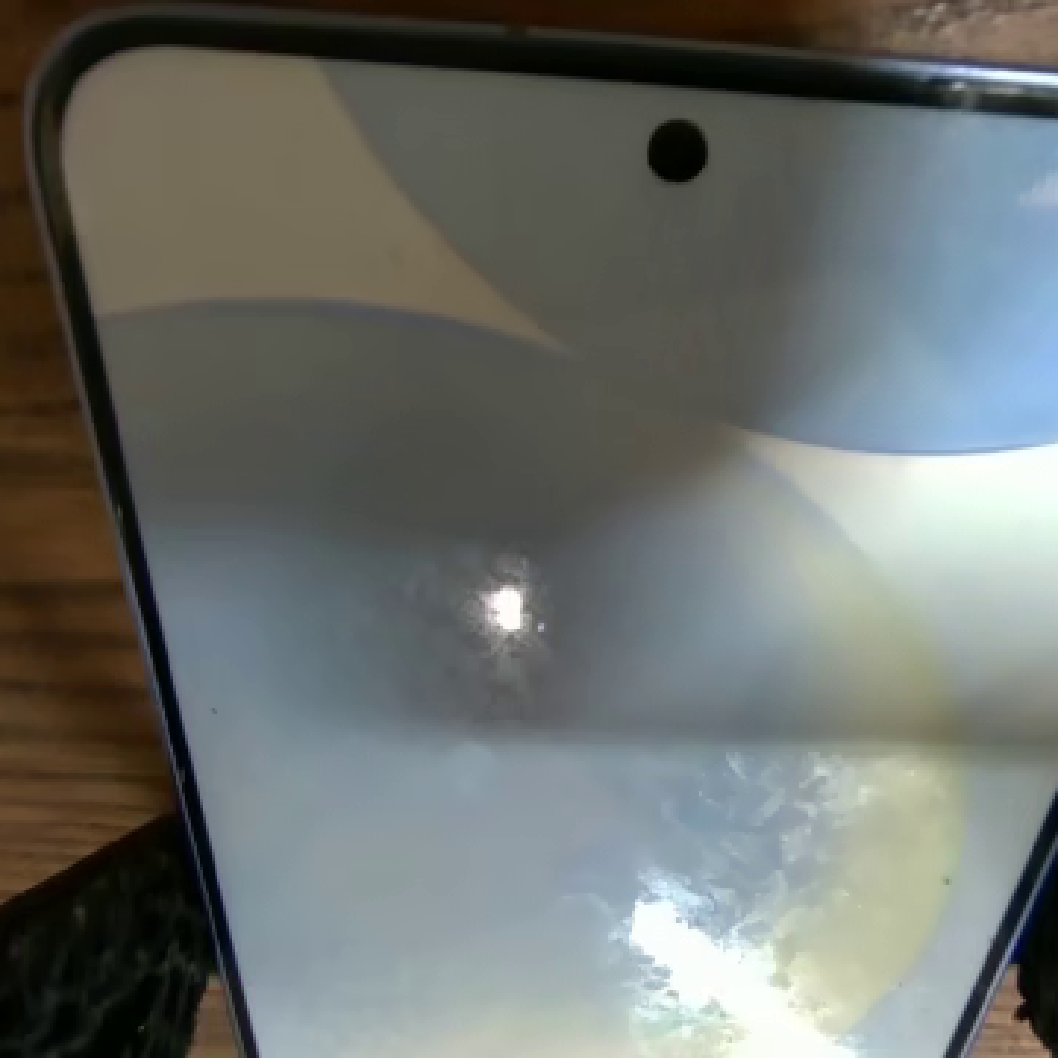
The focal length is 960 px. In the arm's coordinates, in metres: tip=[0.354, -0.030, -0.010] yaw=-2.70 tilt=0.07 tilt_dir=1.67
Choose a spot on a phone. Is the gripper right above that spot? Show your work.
Phone: pixel (668, 377)
Going straight down, the gripper lands at: (625, 868)
Error right in the picture ≈ 0.002 m
Error up in the picture ≈ 0.054 m
Picture right, in the arm's axes = (cos(yaw), sin(yaw)) = (cos(-2.70), sin(-2.70)) = (-0.904, -0.427)
Picture up, in the arm's axes = (-sin(yaw), cos(yaw)) = (0.427, -0.904)
Move = error right × picture right + error up × picture up = 0.002 × (-0.904, -0.427) + 0.054 × (0.427, -0.904) = (0.021, -0.050) m
Target = tip + move = (0.354, -0.030) + (0.021, -0.050) = (0.375, -0.080) m
Length of the move = √(0.021² + (-0.050)²) = 0.054 m
Lined up (within 0.02 m)? 0.054 ≥ 0.02, so no
